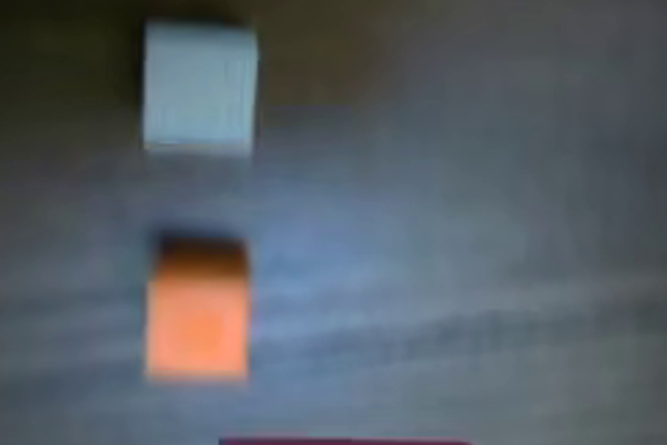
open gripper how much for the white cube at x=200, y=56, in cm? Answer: 2.7 cm
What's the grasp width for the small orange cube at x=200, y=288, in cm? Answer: 2.5 cm
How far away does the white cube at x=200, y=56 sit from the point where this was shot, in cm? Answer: 21.6 cm
